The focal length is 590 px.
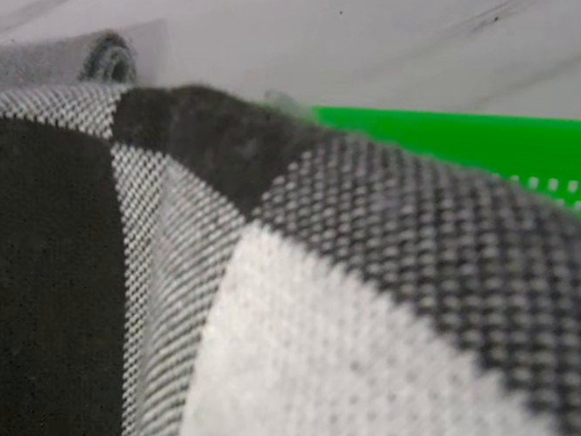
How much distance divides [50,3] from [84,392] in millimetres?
503

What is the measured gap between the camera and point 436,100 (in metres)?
0.38

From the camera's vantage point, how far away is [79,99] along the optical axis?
0.13 metres

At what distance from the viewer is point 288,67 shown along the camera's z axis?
428 mm

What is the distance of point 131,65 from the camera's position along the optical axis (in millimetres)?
463

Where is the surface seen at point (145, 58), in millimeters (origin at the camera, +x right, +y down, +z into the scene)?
(-116, -114, 479)

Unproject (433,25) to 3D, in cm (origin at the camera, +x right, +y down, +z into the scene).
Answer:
(8.9, -11.1, 40.2)

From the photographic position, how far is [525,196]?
0.07m

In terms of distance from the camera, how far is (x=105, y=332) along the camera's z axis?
0.403ft

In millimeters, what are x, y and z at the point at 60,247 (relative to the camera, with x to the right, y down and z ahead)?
(-52, 7, 129)

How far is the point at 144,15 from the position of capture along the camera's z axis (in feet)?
1.64

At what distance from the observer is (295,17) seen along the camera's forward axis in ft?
1.46

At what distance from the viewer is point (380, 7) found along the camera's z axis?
42.2 cm
